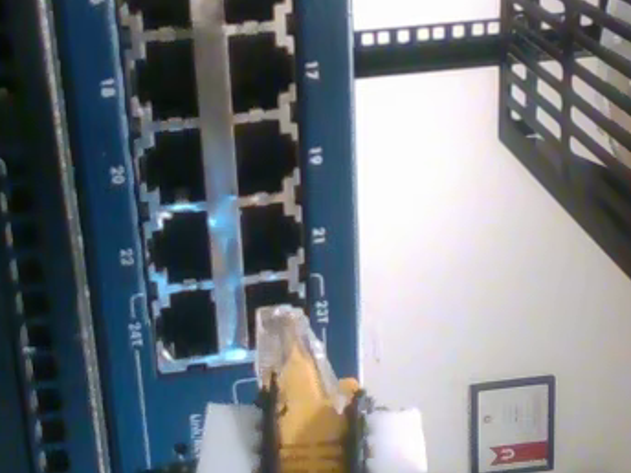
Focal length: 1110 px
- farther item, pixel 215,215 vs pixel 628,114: Pixel 628,114.
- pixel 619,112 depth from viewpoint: 0.456 metres.
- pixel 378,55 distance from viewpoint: 0.897 metres.
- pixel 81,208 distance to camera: 0.174 metres.
